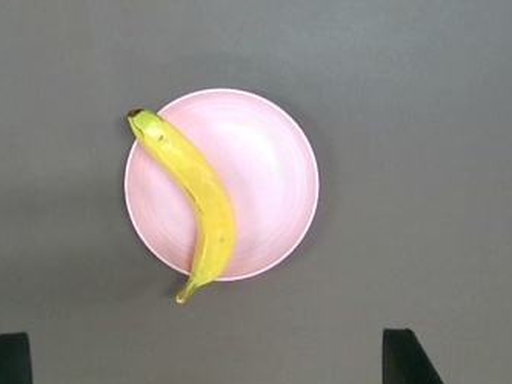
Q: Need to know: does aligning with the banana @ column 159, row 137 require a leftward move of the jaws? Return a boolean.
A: true
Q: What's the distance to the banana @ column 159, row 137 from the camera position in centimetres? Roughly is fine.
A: 58 cm
